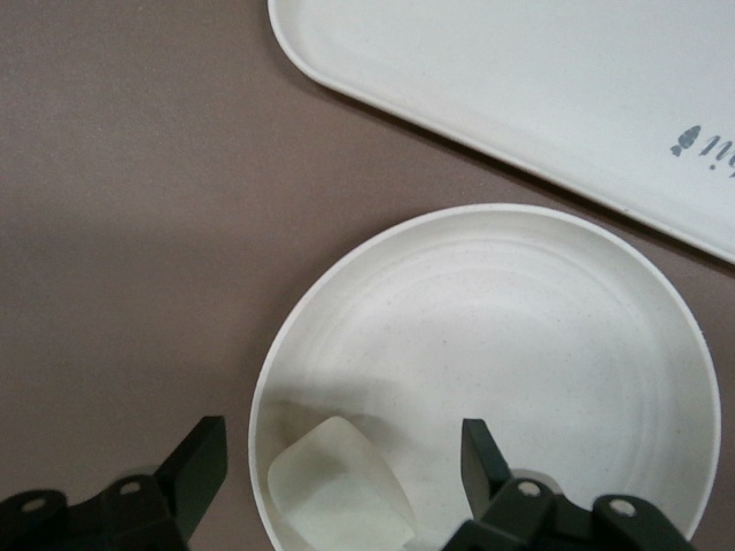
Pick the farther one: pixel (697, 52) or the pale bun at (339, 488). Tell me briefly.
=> Pixel (697, 52), I'd say.
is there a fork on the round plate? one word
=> no
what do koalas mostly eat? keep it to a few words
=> eucalyptus leaves
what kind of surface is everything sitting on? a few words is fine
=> a plain brown surface
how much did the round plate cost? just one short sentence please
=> i can't tell the price from a photo.
